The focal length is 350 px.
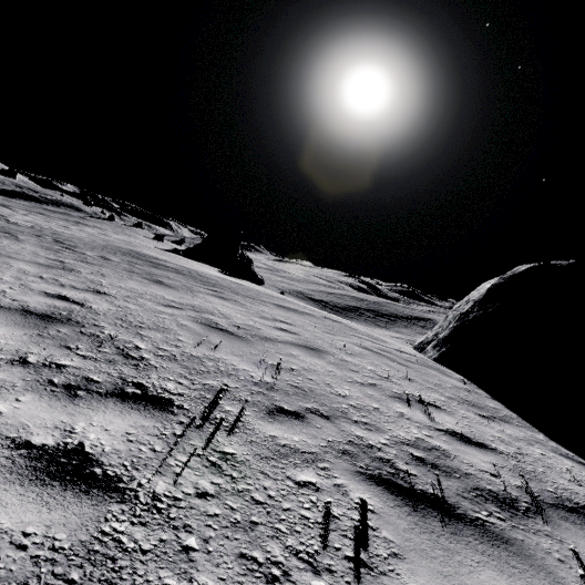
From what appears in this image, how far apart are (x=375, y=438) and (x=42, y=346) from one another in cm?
336

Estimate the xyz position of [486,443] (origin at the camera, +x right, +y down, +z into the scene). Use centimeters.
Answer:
(233, 184, 428)

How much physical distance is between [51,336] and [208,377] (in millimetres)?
1701

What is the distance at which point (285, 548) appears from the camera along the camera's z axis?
1.71 m

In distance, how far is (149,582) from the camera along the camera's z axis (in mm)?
1319

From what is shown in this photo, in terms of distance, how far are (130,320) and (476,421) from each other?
5.28 meters

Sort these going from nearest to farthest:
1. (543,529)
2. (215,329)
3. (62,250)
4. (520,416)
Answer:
(543,529), (215,329), (520,416), (62,250)

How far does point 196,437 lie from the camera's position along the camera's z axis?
251cm

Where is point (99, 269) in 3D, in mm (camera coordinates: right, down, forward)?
(-4921, -540, 8832)

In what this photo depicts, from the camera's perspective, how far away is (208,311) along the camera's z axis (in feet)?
23.9

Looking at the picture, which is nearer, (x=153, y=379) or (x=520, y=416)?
(x=153, y=379)

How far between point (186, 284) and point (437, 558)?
9768 mm

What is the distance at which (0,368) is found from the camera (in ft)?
8.59

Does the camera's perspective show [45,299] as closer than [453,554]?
No

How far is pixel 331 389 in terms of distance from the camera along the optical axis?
4.58 metres

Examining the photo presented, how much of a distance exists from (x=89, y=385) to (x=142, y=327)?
6.83 feet

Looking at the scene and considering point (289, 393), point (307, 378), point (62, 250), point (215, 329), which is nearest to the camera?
point (289, 393)

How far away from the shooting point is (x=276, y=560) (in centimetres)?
163

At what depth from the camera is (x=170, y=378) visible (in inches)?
136

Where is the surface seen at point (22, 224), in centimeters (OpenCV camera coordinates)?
(-1333, -329, 1712)

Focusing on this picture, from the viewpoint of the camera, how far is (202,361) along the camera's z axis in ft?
13.7

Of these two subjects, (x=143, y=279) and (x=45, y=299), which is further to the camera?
(x=143, y=279)

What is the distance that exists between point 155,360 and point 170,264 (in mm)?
12854
